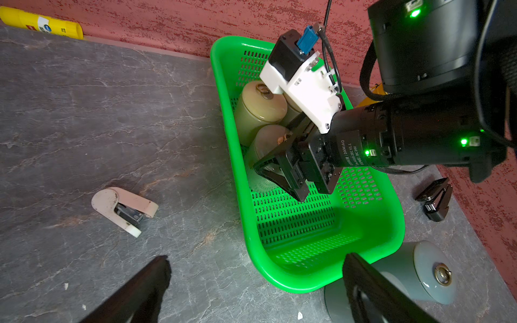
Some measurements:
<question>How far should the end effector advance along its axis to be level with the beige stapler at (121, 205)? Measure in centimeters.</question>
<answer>11.7 centimeters or so.</answer>
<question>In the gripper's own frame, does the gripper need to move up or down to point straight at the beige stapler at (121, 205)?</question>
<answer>In the tool frame, the vertical direction toward the beige stapler at (121, 205) is down.</answer>
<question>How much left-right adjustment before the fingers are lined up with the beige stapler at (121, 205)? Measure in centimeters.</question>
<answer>It comes to 16.9 centimeters to the left.</answer>
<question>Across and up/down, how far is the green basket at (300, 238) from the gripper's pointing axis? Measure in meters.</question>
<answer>The alignment correction needed for the green basket at (300, 238) in the gripper's frame is 0.076 meters to the right and 0.167 meters down.</answer>
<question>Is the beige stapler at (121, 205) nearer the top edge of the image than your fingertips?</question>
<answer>Yes.</answer>
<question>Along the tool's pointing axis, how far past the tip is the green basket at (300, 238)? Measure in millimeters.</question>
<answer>161 millimeters.</answer>
